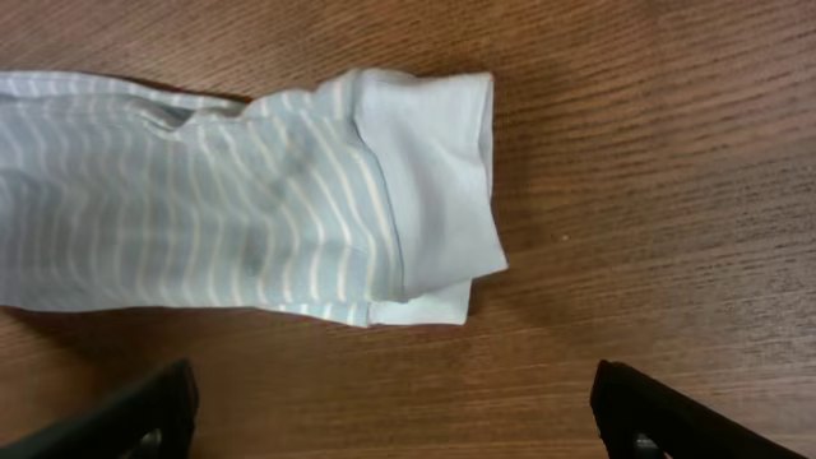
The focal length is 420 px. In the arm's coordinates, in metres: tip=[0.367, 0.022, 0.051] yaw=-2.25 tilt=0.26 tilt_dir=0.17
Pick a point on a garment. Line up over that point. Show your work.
Garment: at (290, 203)
Going straight down, the gripper lands at: (435, 289)
Error right in the picture ≈ -0.056 m
Error up in the picture ≈ 0.027 m
Picture right, in the arm's axes = (cos(yaw), sin(yaw)) = (cos(-2.25), sin(-2.25)) = (-0.628, -0.778)
Picture up, in the arm's axes = (-sin(yaw), cos(yaw)) = (0.778, -0.628)
Move = error right × picture right + error up × picture up = -0.056 × (-0.628, -0.778) + 0.027 × (0.778, -0.628) = (0.056, 0.027) m
Goal = tip + move = (0.367, 0.022) + (0.056, 0.027) = (0.423, 0.049) m
Length of the move = √(0.056² + 0.027²) = 0.062 m
Lined up to begin with (within 0.02 m)? 0.062 ≥ 0.02, so no
